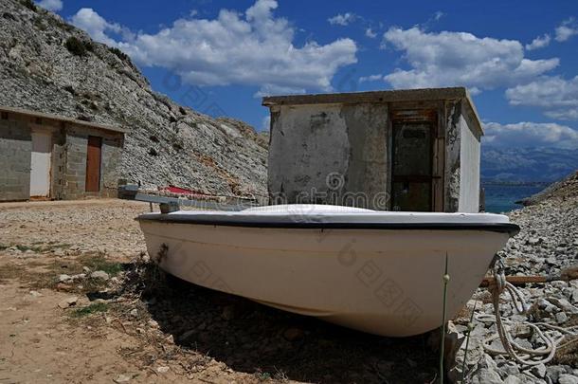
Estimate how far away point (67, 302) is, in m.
4.36
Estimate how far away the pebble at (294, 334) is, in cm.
374.9
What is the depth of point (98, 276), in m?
5.21
